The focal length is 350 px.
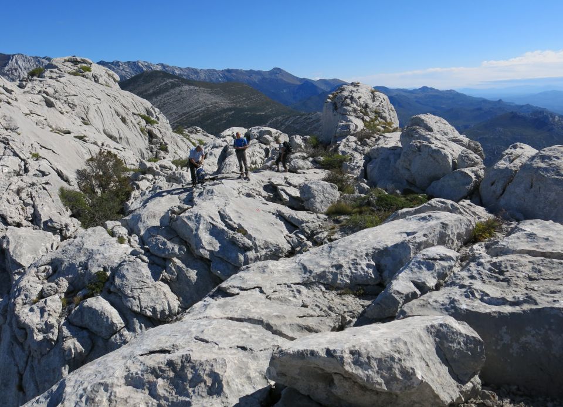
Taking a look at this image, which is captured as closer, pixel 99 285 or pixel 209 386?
pixel 209 386

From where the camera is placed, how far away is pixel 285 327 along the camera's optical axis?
8.96 metres

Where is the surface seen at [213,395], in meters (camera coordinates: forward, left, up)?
(6.66, 1.30, -3.68)

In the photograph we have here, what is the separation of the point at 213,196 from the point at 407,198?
35.6 ft

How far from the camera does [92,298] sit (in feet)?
44.2

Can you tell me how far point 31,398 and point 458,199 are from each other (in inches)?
822

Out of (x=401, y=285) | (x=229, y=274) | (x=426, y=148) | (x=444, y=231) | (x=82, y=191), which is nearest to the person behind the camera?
(x=401, y=285)

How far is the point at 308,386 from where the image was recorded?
5.98 metres

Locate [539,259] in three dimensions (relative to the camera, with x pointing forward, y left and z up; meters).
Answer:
(8.45, -6.28, -1.37)

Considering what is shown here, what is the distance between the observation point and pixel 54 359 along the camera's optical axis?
12.6 m

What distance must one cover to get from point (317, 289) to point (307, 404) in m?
4.80

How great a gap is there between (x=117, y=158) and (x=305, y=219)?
71.7 feet

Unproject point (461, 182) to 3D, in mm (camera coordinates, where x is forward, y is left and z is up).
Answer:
(19375, -10065, 1146)

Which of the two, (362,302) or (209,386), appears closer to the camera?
(209,386)

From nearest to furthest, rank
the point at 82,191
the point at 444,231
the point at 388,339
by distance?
the point at 388,339 → the point at 444,231 → the point at 82,191

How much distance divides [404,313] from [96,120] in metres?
47.0

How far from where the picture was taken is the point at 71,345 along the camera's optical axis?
12.6 metres

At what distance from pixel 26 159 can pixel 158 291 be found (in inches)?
711

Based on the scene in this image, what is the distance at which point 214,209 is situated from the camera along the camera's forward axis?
53.2ft

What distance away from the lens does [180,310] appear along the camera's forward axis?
1382cm

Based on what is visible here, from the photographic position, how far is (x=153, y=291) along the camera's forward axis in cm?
1373

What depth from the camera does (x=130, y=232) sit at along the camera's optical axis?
16.6m
